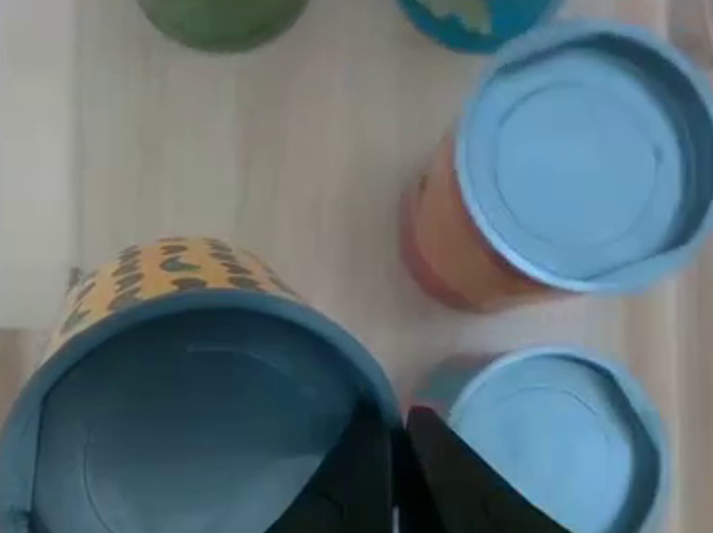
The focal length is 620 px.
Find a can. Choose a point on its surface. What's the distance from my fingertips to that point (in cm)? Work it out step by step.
Where the fingertips would meet: pixel (377, 437), depth ≈ 10.9 cm
Can: pixel (565, 202), depth ≈ 14.8 cm
Ahead = object depth - fingertip depth = 14.8 - 10.9 = 3.9 cm
Right of the fingertips ≈ 4.9 cm
Down from the fingertips ≈ -5.0 cm
Straight-line distance = √(ahead² + right² + down²) = √(3.9² + 4.9² + (-5.0)²) = 8.0 cm
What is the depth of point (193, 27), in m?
0.212
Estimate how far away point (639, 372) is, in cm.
27.2
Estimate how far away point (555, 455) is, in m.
0.173
